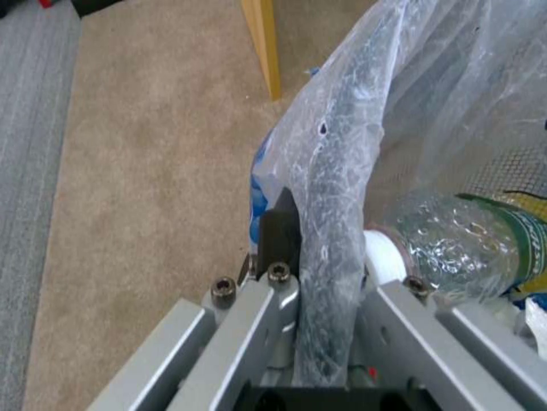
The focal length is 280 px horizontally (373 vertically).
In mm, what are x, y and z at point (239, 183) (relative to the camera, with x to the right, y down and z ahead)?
(-71, -36, 593)

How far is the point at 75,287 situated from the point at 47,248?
117 mm

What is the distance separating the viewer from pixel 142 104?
741 mm

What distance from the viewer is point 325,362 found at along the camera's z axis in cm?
9.3

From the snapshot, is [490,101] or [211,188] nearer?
[490,101]

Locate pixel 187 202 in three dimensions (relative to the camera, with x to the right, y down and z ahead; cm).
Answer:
(-18.0, -0.5, 58.7)

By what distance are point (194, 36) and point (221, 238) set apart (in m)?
0.550

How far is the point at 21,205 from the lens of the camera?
639 millimetres

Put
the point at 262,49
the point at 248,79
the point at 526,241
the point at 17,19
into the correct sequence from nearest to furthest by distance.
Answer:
the point at 526,241
the point at 262,49
the point at 248,79
the point at 17,19

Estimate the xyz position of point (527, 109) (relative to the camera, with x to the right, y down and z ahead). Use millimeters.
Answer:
(153, -43, 164)

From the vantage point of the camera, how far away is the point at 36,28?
992mm

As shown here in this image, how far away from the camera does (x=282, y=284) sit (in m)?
0.099

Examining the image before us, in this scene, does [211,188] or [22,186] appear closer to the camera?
[211,188]

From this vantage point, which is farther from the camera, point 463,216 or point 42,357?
point 42,357

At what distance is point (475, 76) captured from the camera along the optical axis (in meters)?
0.152

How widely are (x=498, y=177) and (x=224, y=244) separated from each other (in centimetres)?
43.5

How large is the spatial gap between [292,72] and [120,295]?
0.551 m

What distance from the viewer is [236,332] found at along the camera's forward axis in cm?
7.5

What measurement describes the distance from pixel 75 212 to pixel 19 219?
0.449ft

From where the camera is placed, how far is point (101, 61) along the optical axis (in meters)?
0.853

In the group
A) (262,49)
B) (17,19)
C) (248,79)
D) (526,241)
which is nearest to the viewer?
(526,241)

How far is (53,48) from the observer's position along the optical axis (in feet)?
3.018

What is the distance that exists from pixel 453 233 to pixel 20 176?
900 millimetres
